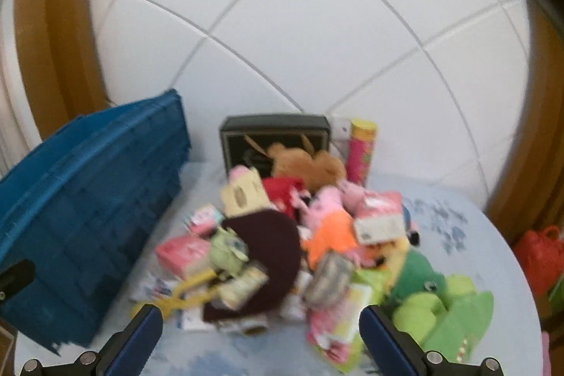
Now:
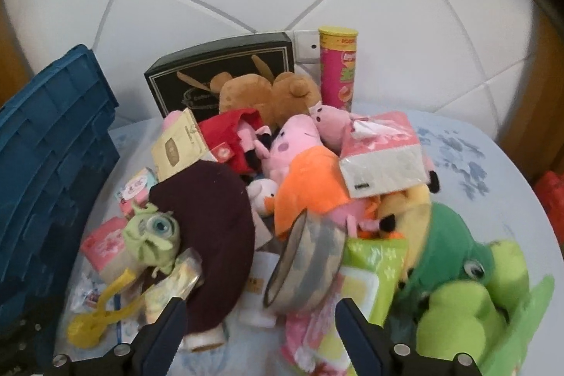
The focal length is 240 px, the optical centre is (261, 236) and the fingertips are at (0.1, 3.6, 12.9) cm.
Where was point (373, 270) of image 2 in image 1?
[368, 284]
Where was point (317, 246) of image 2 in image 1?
[337, 268]
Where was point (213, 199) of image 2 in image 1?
[277, 234]
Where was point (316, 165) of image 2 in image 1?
[338, 222]
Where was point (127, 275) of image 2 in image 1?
[212, 273]
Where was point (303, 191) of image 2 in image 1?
[329, 237]
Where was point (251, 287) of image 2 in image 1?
[292, 291]
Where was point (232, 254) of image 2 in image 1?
[286, 269]
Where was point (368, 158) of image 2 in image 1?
[371, 221]
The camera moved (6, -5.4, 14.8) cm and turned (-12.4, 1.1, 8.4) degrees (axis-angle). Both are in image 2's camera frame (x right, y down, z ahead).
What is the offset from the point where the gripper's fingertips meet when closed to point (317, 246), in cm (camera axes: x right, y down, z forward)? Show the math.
Match in image 1: (337, 268)
Lens distortion: small
Corrected for the turn = (337, 268) rotated by (12.4, -1.1, -8.4) degrees = (332, 205)
Parallax in y = 205 - 246 = -41 px
Pixels from centre = 205 - 236 = -31 px
Depth = (focal length * move down - pixels from centre * move ahead) / parallax = (240 * (-5.4) - (-31) * 14.8) / (-41) = (-1296 - (-458.8)) / (-41) = -837.2 / (-41) = 20.4 cm
Right of the camera = (x - centre x) * depth / focal length = (317 - 261) * 20.4 / 240 = 4.8 cm
Down from the camera = (y - centre y) * depth / focal length = (246 - 236) * 20.4 / 240 = 0.8 cm
Offset = (right, down, depth) - fingertips = (4.8, 0.8, 20.4) - (0.1, 3.6, 12.9) = (4.7, -2.8, 7.5) cm
Would the fingertips close on that exact spot? no
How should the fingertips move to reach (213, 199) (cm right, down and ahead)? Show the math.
Match in image 1: (277, 234)
Lens distortion: small
Corrected for the turn = (277, 234) rotated by (12.4, -1.1, -8.4) degrees = (268, 179)
Parallax in x = 268 - 213 = 55 px
Pixels from centre = 268 - 261 = 7 px
Depth = (focal length * move right - pixels from centre * move ahead) / parallax = (240 * 6 - 7 * 14.8) / 55 = (1440 - 103.6) / 55 = 1336.4 / 55 = 24.3 cm
Right of the camera: about -5.0 cm
Down from the camera: about -3.9 cm
Offset = (right, down, depth) - fingertips = (-5.0, -3.9, 24.3) - (0.1, 3.6, 12.9) = (-5.1, -7.5, 11.4) cm
Would the fingertips close on that exact spot? no
